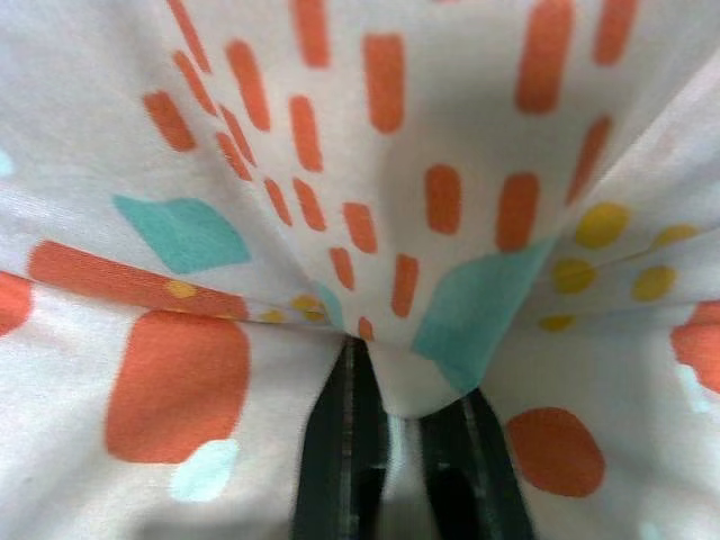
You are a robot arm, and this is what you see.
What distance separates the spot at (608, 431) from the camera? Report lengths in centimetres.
9.3
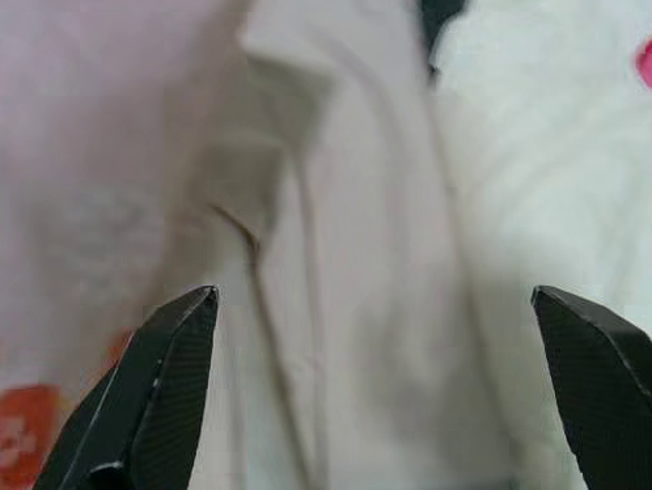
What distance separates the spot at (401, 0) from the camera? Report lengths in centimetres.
43.5
